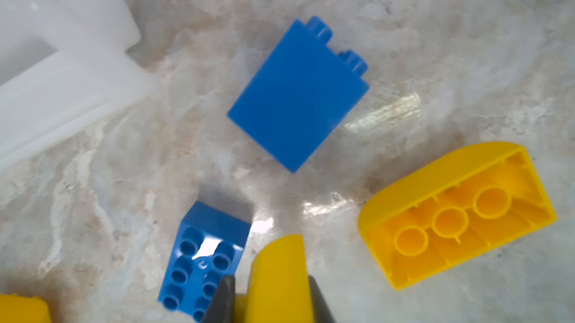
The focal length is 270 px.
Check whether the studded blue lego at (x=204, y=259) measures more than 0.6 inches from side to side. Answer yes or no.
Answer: yes
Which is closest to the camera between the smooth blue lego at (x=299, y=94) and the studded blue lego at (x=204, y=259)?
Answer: the smooth blue lego
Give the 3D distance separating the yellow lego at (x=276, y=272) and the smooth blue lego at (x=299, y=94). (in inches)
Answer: ~2 inches
